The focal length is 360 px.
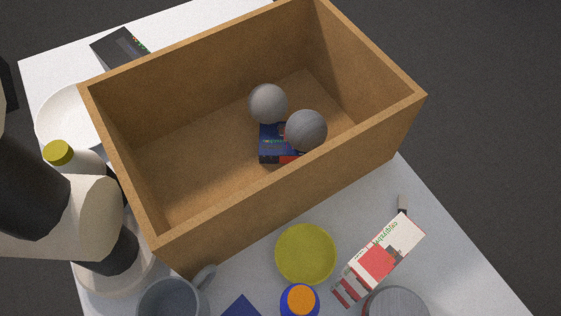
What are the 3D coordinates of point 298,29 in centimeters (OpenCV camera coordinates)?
(3.2, -21.9, 61.1)

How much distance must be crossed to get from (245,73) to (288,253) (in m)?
0.311

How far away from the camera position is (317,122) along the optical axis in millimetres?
532

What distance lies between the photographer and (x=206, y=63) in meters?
0.553

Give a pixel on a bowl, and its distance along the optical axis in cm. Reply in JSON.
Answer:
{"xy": [305, 254], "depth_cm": 52.6}

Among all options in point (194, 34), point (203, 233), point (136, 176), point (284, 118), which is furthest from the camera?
point (194, 34)

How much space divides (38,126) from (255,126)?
14.60 inches

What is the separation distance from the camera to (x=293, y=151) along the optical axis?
0.580 metres

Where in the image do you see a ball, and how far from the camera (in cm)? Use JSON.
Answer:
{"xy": [306, 130], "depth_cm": 52.7}

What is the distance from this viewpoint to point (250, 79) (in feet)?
2.100

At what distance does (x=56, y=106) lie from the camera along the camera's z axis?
2.112 ft

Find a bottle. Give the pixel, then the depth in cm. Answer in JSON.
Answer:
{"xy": [299, 301], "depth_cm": 38.4}

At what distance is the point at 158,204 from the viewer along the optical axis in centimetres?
55.2

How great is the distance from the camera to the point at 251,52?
0.589 metres

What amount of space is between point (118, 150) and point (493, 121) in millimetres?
1500

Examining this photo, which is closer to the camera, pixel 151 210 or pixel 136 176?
pixel 151 210

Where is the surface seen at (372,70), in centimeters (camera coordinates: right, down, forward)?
(13.4, -12.7, 51.9)

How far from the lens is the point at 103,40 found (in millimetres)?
651

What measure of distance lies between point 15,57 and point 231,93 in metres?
1.564

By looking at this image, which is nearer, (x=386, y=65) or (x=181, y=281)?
(x=181, y=281)
